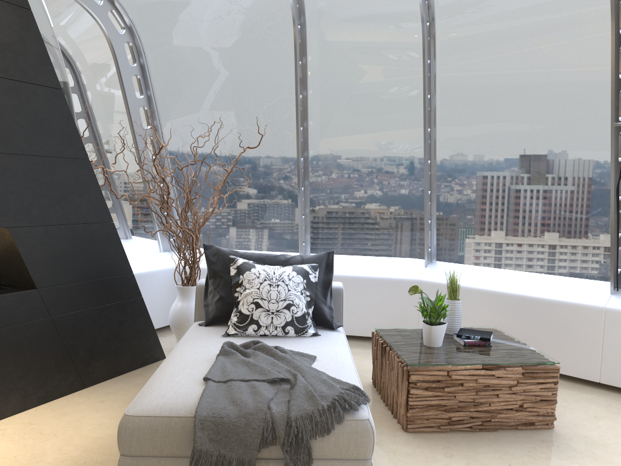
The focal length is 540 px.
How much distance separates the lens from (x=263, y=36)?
4.93 meters

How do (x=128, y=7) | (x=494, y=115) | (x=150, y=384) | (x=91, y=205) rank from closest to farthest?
(x=150, y=384) < (x=91, y=205) < (x=494, y=115) < (x=128, y=7)

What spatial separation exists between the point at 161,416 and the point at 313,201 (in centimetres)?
333

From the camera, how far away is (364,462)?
7.94 feet

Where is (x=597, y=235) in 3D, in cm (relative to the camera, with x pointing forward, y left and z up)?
(436, -233, -2)

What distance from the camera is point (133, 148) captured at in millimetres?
5218

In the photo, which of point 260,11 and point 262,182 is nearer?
point 260,11

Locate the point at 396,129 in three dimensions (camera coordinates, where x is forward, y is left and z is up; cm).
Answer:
(506, -81, 97)

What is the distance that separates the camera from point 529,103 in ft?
14.3

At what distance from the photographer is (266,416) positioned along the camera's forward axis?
236cm

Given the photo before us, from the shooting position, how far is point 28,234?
3.32 meters

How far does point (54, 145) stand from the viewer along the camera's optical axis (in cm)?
344

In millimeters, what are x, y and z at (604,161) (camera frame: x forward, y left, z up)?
(4146, -2270, 549)

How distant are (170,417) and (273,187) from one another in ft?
10.9

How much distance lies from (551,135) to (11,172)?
12.8ft

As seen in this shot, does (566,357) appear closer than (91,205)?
No

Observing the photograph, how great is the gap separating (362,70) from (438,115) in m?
0.81

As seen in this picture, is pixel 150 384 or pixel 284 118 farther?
pixel 284 118

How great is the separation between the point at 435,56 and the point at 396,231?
170 centimetres

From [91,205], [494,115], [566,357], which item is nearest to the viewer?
[91,205]

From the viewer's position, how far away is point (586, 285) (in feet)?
14.2

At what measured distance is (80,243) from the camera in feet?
12.0

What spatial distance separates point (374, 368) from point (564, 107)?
8.22ft
